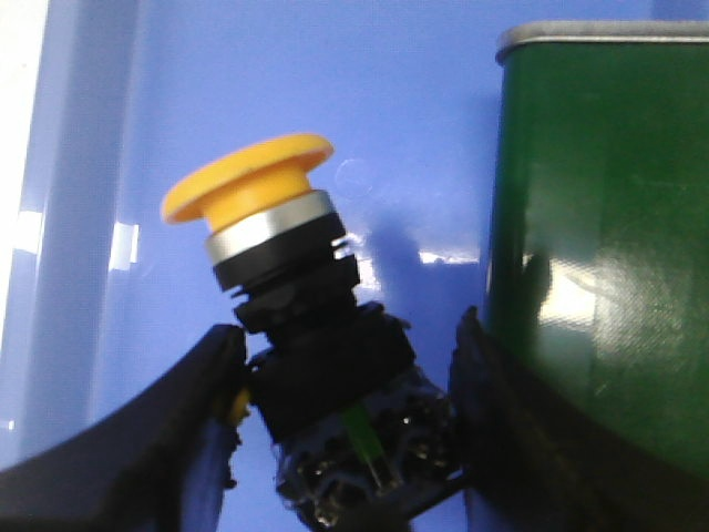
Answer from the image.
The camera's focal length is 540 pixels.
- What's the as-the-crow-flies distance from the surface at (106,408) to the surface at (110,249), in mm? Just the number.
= 67
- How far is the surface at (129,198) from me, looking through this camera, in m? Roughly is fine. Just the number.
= 0.24
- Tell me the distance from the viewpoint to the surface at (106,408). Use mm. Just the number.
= 230
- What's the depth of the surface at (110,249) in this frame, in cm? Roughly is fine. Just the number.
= 24
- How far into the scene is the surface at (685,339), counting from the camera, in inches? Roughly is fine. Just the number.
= 5
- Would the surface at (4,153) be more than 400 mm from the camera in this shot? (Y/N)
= N
